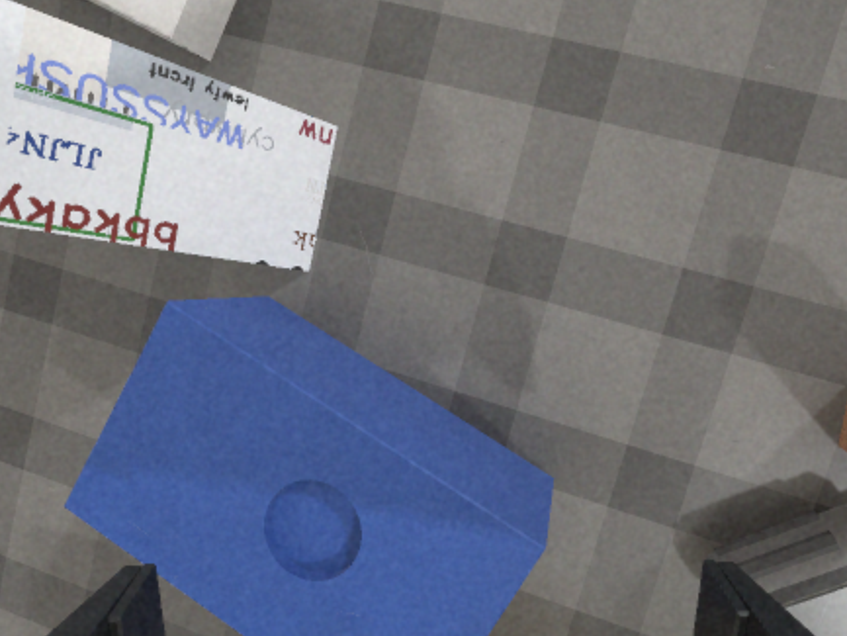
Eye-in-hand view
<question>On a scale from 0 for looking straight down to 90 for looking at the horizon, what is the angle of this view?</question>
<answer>14°</answer>
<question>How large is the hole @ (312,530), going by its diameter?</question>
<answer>2.3 cm</answer>
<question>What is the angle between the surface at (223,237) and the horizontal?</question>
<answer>61°</answer>
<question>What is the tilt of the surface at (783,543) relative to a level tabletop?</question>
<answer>67°</answer>
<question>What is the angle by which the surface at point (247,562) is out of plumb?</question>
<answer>90°</answer>
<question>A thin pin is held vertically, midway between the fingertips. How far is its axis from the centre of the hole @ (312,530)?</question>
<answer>3.3 cm</answer>
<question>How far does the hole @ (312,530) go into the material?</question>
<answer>0.4 cm</answer>
